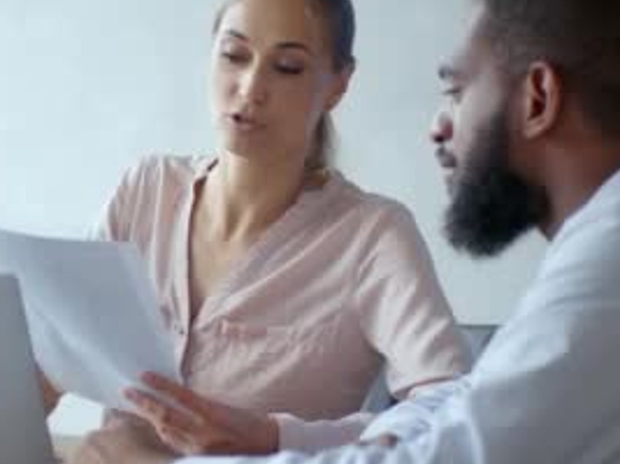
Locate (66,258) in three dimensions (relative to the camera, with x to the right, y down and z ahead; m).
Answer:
(-0.24, 0.03, 1.54)

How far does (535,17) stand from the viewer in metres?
1.48

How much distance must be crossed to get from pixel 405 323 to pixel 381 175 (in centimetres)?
132

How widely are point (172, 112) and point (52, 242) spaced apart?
2.12 meters

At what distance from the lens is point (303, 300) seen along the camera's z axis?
2072 mm

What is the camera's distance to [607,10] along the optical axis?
146 cm

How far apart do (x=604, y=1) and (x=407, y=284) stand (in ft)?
2.03

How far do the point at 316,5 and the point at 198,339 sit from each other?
48cm

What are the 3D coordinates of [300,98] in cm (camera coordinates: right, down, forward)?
(-1, -18, 215)

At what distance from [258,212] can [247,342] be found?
194mm

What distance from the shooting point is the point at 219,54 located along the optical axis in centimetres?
220

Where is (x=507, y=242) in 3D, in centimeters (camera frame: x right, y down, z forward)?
(19, 1, 158)

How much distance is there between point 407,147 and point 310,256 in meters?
1.19

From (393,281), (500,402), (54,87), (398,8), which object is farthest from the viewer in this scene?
(54,87)

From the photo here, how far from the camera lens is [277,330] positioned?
2.06 meters

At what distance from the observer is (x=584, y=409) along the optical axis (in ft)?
4.04

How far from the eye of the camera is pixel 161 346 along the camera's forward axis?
1.54 metres

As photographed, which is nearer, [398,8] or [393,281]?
[393,281]

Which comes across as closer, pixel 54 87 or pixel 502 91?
pixel 502 91

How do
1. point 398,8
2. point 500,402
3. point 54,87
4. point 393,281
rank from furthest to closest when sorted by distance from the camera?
1. point 54,87
2. point 398,8
3. point 393,281
4. point 500,402

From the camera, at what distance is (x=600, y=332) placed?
1.25 m

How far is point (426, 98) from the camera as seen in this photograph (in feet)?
10.6

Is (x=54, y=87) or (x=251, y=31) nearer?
(x=251, y=31)
